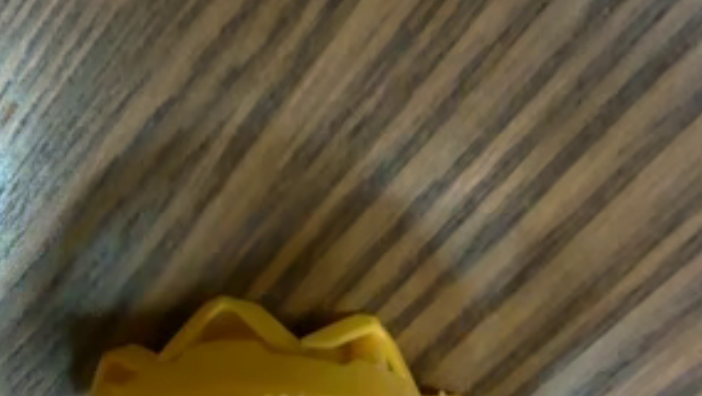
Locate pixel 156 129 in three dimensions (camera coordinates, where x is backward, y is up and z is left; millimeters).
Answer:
(-82, 7, 20)

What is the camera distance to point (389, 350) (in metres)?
0.091

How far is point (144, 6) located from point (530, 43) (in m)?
0.037

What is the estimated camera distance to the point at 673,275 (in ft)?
0.305

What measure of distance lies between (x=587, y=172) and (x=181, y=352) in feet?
0.155

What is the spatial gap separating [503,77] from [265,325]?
3.6cm

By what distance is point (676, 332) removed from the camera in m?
0.097

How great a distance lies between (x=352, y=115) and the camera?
82mm

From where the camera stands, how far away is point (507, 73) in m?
0.081

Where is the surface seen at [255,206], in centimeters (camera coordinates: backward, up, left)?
(-8.7, -0.1, 1.1)

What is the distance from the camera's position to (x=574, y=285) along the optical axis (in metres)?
0.093

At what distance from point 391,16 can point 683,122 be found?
0.100ft

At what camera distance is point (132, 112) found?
81 millimetres

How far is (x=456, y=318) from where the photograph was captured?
3.72 inches

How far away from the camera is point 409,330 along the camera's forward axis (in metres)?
0.095

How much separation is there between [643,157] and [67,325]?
66mm

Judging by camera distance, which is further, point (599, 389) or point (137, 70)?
point (599, 389)

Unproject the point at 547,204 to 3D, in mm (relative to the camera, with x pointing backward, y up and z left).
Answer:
(-88, -1, -20)
